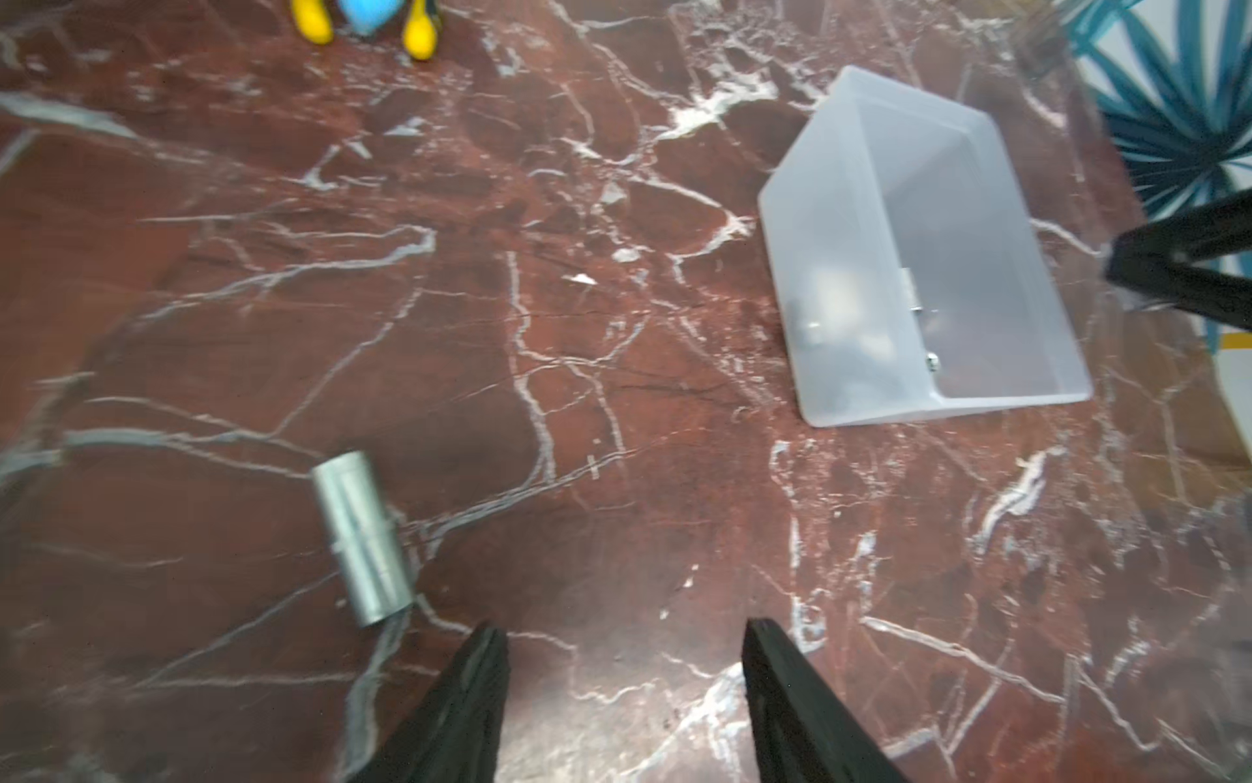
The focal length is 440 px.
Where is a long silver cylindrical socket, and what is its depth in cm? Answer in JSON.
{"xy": [362, 535], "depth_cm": 13.3}
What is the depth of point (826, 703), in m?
0.068
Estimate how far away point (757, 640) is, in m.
0.086
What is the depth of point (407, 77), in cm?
19.4
